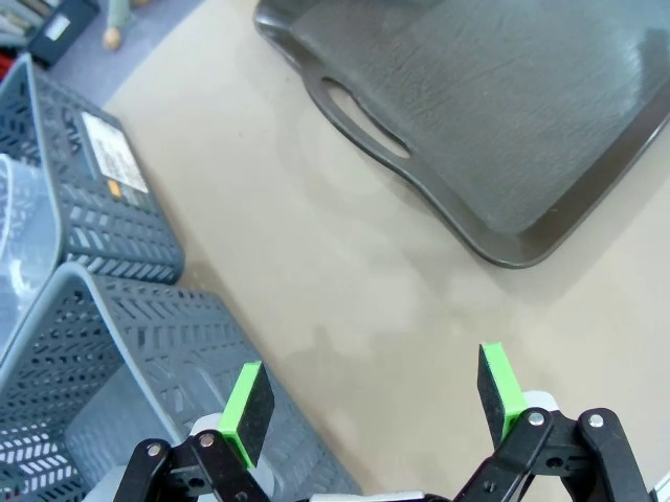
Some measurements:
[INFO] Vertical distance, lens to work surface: 25 centimeters
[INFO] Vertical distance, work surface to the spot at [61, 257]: 13 centimeters
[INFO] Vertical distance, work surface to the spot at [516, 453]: 16 centimeters
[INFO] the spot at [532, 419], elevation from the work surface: 15 centimeters
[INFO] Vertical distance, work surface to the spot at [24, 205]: 11 centimeters
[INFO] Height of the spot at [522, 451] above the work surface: 16 centimeters
